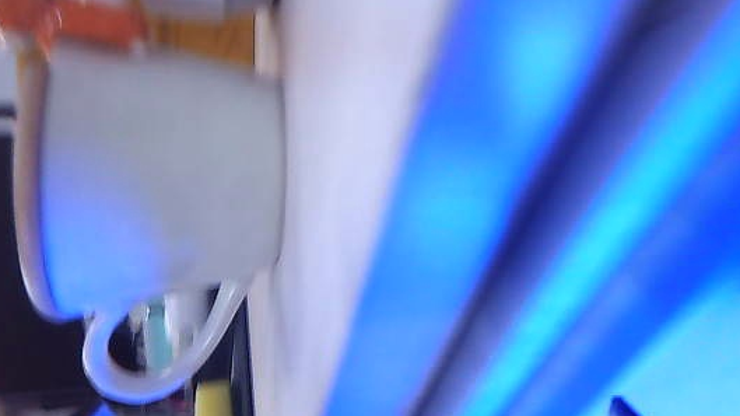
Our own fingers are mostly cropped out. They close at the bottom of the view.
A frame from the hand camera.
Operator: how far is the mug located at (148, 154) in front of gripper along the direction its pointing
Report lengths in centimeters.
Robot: Still 11 centimeters.
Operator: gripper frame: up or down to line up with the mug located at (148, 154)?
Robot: Move down.
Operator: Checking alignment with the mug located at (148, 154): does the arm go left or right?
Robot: Easy: left.
